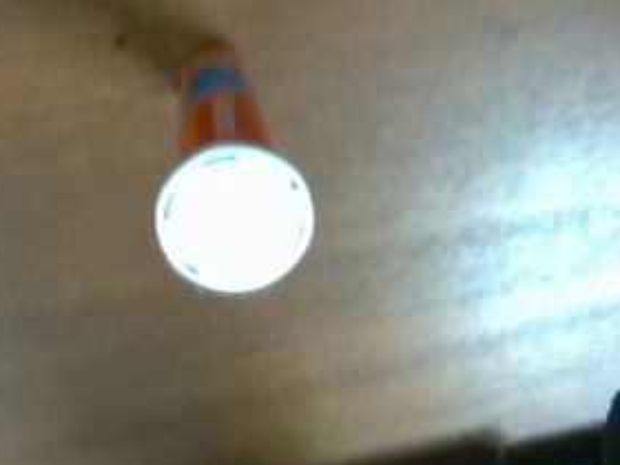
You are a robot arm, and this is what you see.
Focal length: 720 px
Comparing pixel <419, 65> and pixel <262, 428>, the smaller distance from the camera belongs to pixel <419, 65>.
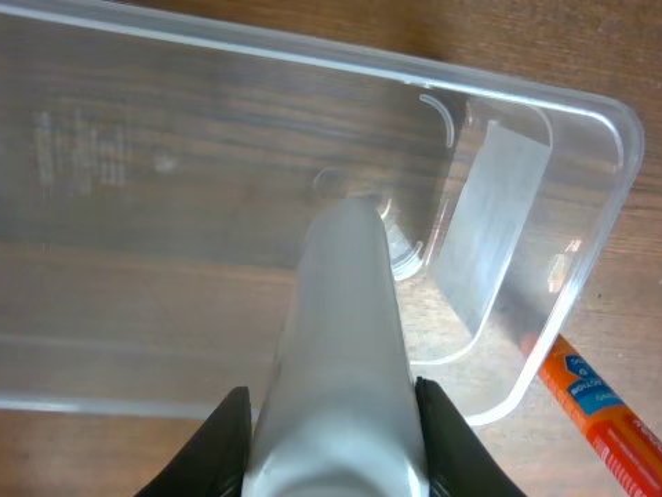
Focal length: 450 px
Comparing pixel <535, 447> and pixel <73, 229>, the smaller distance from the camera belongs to pixel <73, 229>.
